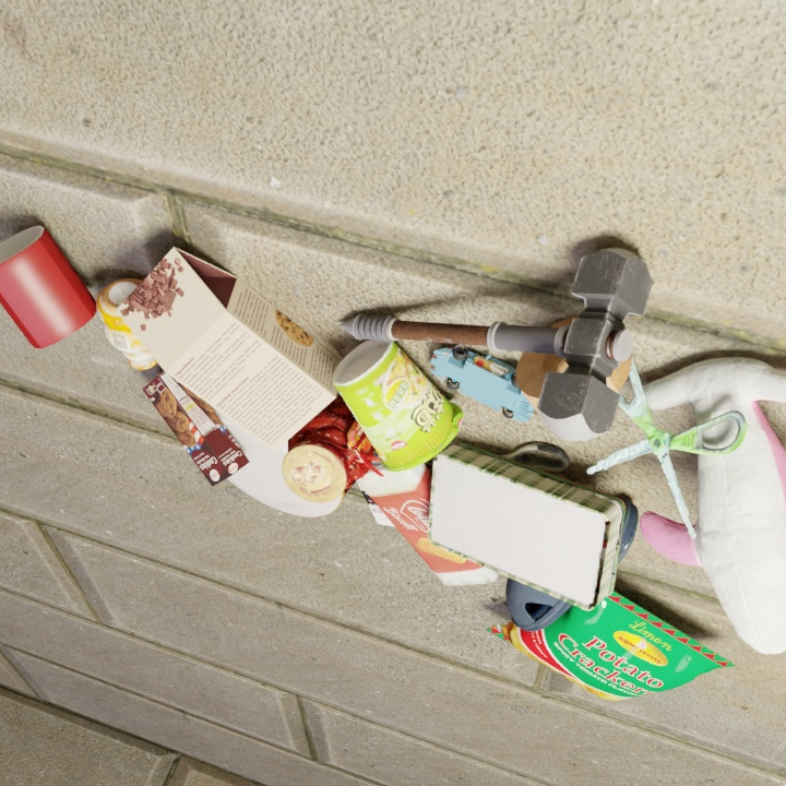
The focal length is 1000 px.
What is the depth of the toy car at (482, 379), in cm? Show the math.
Edges: (430, 359), (534, 410)
Physical size across the line of sight: about 11.0 cm
Size in pixels = sqrt((534 - 430)^2 + (410 - 359)^2) = 116 px
Depth = focal length * physical size / size in pixels = 1000 * 11.0 / 116 = 94.8 cm
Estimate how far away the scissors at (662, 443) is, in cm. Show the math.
Edges: (743, 415), (689, 536)
Physical size across the line of sight: about 11.3 cm
Size in pixels = sqrt((743 - 689)^2 + (536 - 415)^2) = 133 px
Depth = focal length * physical size / size in pixels = 1000 * 11.3 / 133 = 85.0 cm
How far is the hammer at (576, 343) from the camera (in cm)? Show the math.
Edges: (350, 315), (610, 427)
Physical size across the line of sight: about 24.4 cm
Size in pixels = sqrt((610 - 350)^2 + (427 - 315)^2) = 283 px
Depth = focal length * physical size / size in pixels = 1000 * 24.4 / 283 = 86.2 cm
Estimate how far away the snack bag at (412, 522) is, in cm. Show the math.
Edges: (382, 467), (460, 586)
Physical size across the line of sight: about 16.2 cm
Size in pixels = sqrt((460 - 382)^2 + (586 - 467)^2) = 142 px
Depth = focal length * physical size / size in pixels = 1000 * 16.2 / 142 = 114.1 cm
